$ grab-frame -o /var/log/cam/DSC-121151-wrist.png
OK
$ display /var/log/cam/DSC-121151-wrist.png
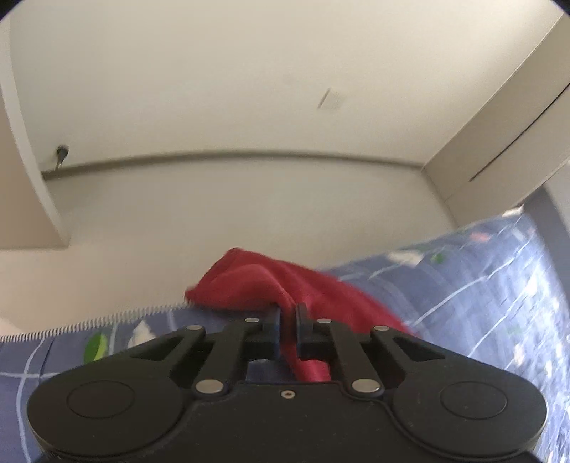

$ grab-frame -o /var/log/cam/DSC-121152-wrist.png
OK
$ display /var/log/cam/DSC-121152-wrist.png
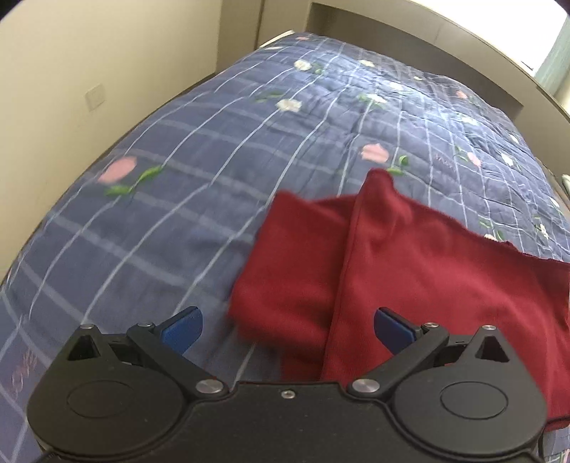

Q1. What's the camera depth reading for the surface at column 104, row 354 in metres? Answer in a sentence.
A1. The surface at column 104, row 354 appears at a camera distance of 0.066 m.

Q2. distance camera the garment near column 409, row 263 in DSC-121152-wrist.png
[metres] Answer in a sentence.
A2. The garment near column 409, row 263 in DSC-121152-wrist.png has a depth from the camera of 0.245 m.

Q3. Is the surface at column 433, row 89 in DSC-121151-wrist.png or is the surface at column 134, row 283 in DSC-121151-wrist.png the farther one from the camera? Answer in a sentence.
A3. Of the surface at column 433, row 89 in DSC-121151-wrist.png and the surface at column 134, row 283 in DSC-121151-wrist.png, the one sitting further away is the surface at column 433, row 89 in DSC-121151-wrist.png.

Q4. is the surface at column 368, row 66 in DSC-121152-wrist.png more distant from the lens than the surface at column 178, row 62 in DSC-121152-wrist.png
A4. No

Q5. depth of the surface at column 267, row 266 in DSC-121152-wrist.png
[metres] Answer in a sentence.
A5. The surface at column 267, row 266 in DSC-121152-wrist.png lies at roughly 0.222 m from the camera.

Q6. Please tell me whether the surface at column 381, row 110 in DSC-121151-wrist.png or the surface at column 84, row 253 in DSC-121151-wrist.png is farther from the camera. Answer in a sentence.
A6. Seen from the camera, of the surface at column 381, row 110 in DSC-121151-wrist.png and the surface at column 84, row 253 in DSC-121151-wrist.png the further one is the surface at column 381, row 110 in DSC-121151-wrist.png.

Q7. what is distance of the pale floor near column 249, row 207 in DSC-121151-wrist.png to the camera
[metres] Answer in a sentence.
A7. The depth of the pale floor near column 249, row 207 in DSC-121151-wrist.png is 0.938 m.

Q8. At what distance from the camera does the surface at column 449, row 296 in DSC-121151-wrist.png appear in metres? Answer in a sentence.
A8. The surface at column 449, row 296 in DSC-121151-wrist.png appears at a camera distance of 0.254 m.

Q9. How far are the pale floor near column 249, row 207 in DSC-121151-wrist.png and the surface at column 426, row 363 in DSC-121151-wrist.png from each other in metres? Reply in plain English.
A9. Straight-line distance, the pale floor near column 249, row 207 in DSC-121151-wrist.png to the surface at column 426, row 363 in DSC-121151-wrist.png: 0.907 m.

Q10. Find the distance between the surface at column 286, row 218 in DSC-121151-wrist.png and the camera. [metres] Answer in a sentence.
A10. The camera is separated from the surface at column 286, row 218 in DSC-121151-wrist.png by 0.984 m.

